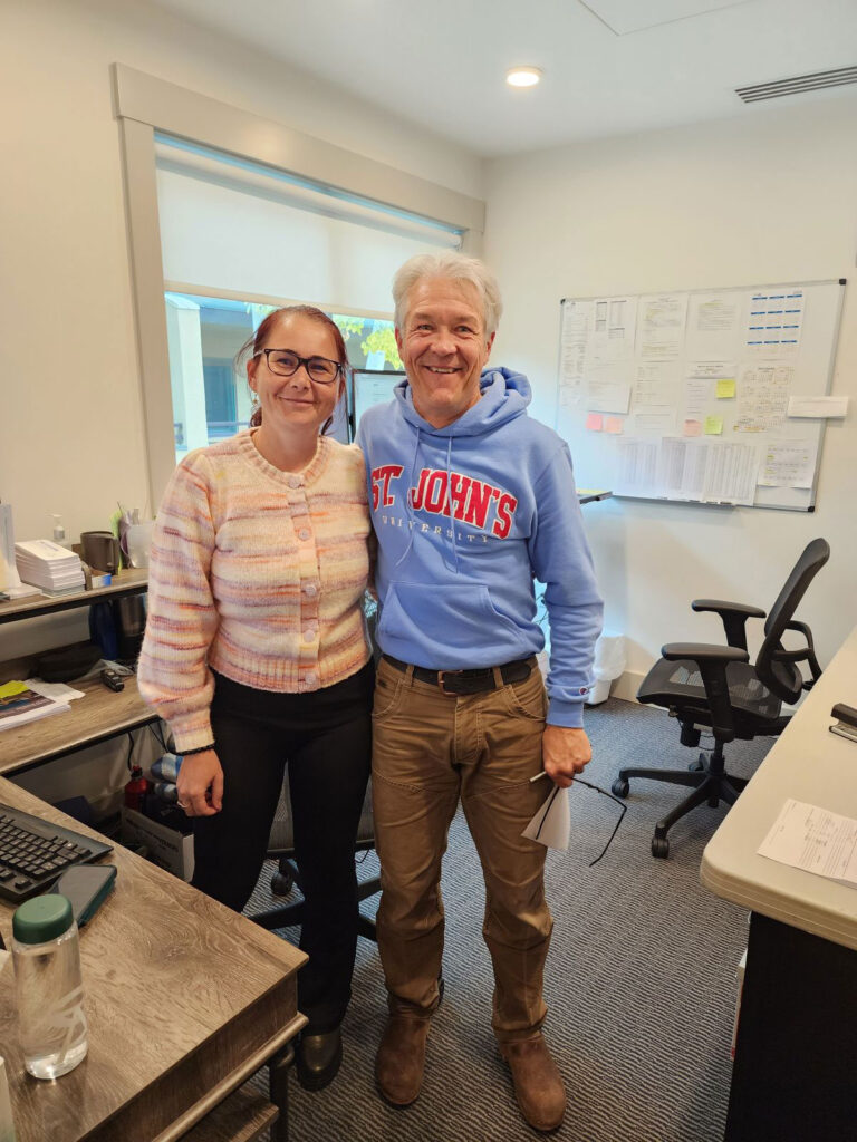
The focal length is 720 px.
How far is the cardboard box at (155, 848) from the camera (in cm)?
209.2
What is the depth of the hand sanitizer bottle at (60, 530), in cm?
211.9
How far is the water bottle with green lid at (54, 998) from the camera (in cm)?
74.4
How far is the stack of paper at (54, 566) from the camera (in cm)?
195.1
